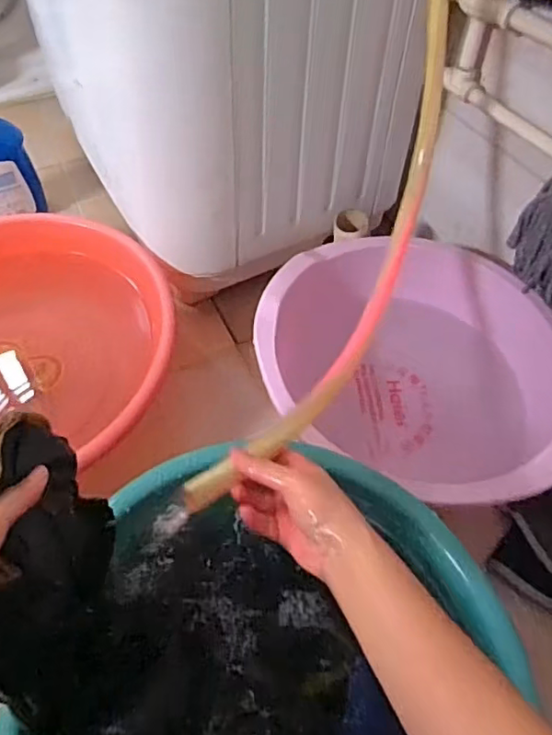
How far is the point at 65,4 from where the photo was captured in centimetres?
69.6

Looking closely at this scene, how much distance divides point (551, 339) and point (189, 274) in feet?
1.62

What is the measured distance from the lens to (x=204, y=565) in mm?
610

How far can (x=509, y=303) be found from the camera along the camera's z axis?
2.667ft

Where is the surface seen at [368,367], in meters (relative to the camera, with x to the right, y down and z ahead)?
(0.135, -0.012, 0.904)

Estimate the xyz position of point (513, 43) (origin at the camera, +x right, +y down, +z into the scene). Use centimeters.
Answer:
(30.2, -41.3, 69.3)

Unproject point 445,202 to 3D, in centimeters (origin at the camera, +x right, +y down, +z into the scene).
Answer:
(28.0, -28.1, 95.3)

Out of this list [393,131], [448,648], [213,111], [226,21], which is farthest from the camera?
[393,131]

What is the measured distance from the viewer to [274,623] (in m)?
0.60

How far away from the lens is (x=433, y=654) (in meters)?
0.41

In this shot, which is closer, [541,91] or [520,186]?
[541,91]

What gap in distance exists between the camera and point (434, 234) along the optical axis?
3.301 ft

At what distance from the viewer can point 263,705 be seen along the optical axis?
0.57 m

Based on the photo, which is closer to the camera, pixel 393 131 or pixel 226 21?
pixel 226 21

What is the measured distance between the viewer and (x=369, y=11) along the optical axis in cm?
63.3

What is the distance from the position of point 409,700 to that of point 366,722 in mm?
178

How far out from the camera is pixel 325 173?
0.82m

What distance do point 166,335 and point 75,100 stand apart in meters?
0.44

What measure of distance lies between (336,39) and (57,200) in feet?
2.47

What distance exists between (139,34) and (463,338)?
605mm

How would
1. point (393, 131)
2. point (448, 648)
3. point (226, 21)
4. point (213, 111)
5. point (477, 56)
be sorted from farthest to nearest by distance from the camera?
point (393, 131), point (477, 56), point (213, 111), point (226, 21), point (448, 648)

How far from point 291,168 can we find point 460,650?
586mm

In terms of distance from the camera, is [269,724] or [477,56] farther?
[477,56]
